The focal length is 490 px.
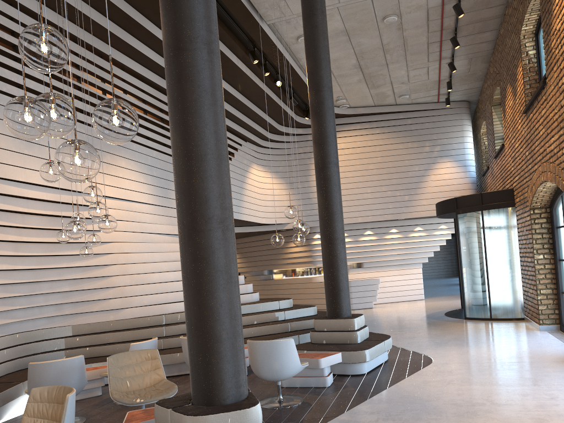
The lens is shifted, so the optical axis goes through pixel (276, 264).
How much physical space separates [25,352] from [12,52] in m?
4.07

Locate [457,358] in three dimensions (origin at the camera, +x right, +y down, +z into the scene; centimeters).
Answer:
(264, 137, 708)

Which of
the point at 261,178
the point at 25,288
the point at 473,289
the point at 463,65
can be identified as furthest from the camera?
the point at 261,178

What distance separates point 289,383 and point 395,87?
32.7ft

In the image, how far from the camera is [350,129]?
15.0 m

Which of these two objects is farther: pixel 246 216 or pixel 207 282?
pixel 246 216

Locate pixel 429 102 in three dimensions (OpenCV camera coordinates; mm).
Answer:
(4679, -4916, 14799)

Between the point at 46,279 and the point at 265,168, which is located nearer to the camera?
the point at 46,279

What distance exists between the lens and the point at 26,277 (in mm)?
6759

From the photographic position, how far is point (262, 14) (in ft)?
28.1

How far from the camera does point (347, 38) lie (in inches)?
396

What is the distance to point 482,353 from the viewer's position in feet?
23.8

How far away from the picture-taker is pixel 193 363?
3.13 meters

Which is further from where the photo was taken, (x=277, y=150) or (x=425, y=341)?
(x=277, y=150)

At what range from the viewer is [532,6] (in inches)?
299

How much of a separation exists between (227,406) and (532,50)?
27.7ft

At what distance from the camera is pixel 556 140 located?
668cm

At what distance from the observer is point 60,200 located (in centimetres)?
677

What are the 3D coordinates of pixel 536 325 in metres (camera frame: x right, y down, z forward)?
(4.82, 1.13, 9.00)

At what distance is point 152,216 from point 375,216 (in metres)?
8.22

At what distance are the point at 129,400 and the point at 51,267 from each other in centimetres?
324

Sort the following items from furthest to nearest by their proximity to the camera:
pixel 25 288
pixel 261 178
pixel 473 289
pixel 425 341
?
1. pixel 261 178
2. pixel 473 289
3. pixel 425 341
4. pixel 25 288

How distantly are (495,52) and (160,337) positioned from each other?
964 cm
